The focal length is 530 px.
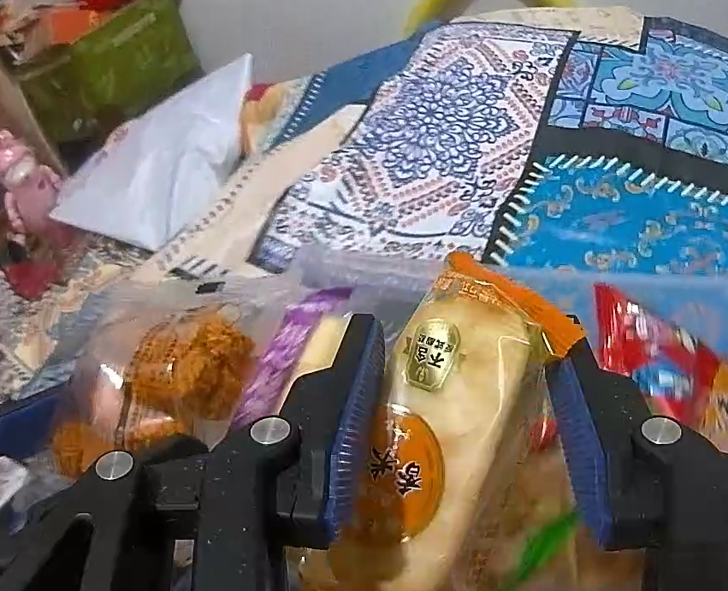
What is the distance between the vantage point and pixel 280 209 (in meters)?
0.391

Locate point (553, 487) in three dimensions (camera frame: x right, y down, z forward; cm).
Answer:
(4.8, 5.4, 13.1)

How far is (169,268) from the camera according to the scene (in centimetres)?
39.9

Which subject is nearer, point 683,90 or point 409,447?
point 409,447

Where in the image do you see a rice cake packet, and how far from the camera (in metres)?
[440, 432], 0.101 metres

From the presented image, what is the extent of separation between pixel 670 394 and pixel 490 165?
0.249m

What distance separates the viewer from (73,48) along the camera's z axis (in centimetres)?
113.7

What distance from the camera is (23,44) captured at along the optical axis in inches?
45.19

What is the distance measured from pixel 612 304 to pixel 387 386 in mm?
117

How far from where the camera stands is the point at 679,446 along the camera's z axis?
0.069 metres

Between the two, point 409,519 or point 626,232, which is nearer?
point 409,519

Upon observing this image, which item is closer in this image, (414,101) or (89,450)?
(89,450)

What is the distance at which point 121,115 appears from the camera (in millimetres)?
1091

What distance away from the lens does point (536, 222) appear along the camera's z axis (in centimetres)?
31.8

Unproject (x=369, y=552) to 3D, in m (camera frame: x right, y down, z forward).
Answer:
(-0.001, 0.050, 0.095)

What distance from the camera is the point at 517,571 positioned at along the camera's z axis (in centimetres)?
13.3

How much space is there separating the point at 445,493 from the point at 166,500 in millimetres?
50

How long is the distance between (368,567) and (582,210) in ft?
0.923
